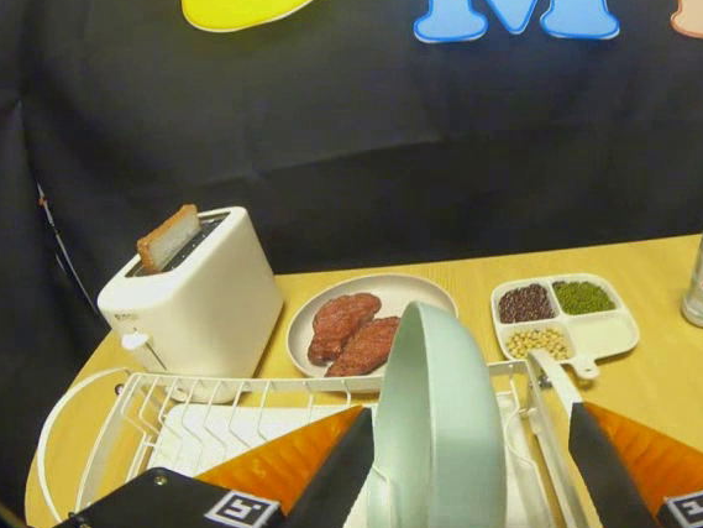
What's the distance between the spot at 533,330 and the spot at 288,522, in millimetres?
about 375 mm
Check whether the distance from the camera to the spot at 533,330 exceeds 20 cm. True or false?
true
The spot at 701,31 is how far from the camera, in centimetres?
about 40.5 cm
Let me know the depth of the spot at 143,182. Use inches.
about 26.5 in
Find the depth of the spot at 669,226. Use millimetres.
about 596 mm
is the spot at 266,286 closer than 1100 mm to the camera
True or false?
true
